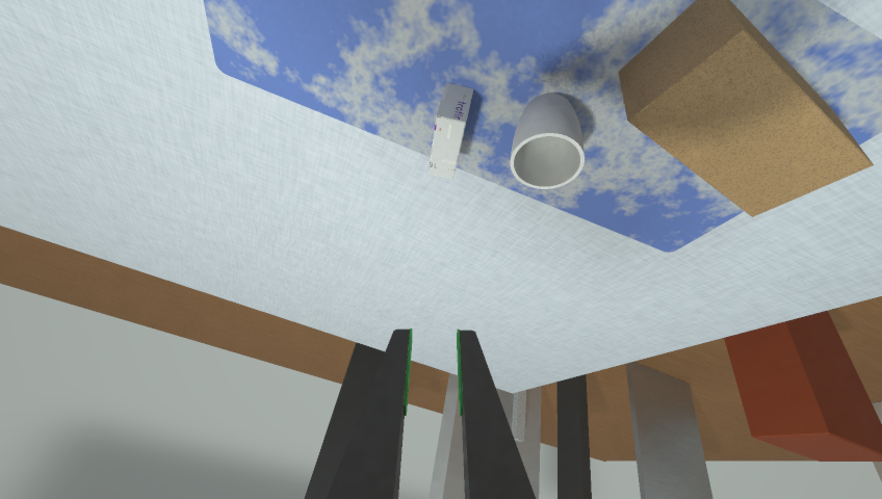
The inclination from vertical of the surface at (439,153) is 90 degrees.
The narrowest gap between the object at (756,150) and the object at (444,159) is 12.1 centimetres.
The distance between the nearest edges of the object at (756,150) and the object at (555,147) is 3.6 centimetres.
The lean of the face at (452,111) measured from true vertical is 0 degrees.
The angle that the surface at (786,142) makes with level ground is 0 degrees.
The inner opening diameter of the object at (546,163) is 5.4 centimetres.
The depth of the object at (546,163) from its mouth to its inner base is 6.3 centimetres.
